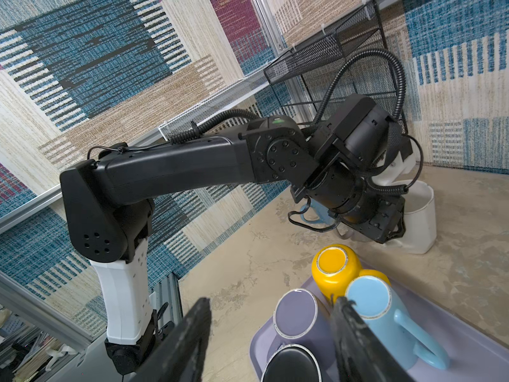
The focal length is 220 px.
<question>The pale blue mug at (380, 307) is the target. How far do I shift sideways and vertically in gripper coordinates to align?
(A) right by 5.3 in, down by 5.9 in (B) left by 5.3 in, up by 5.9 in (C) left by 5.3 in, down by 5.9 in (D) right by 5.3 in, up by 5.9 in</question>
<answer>(A)</answer>
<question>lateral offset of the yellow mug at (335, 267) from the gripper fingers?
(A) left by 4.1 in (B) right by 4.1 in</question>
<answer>(B)</answer>
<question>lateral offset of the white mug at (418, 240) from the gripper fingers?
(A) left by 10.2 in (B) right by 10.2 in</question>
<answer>(B)</answer>
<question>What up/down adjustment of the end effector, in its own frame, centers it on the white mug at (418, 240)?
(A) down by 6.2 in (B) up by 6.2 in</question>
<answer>(A)</answer>
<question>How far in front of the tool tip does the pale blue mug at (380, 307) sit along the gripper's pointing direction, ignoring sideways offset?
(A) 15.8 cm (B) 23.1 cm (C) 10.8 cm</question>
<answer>(C)</answer>
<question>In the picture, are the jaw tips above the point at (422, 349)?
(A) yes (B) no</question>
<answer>(A)</answer>
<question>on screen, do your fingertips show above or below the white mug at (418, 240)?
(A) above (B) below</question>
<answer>(B)</answer>
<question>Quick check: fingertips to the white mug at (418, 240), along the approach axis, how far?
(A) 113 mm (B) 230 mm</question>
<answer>(B)</answer>
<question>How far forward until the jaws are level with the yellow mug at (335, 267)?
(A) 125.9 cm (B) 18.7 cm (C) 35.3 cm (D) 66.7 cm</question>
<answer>(B)</answer>
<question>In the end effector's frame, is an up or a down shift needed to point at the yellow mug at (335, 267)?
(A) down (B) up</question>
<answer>(A)</answer>
